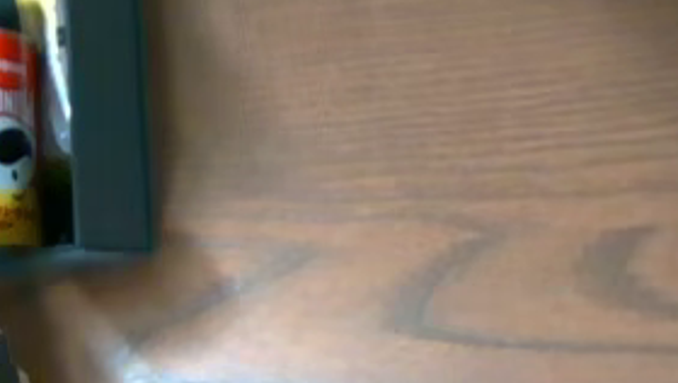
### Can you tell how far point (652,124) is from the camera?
roughly 367 millimeters

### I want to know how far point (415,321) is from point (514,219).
roughly 66 millimeters

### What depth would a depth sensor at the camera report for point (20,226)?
roughly 354 millimeters

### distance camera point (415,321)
roughly 373 millimeters

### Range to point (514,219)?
roughly 371 millimeters

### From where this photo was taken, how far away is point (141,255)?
roughly 388 millimeters

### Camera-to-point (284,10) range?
roughly 394 millimeters

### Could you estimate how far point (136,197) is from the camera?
roughly 379 millimeters

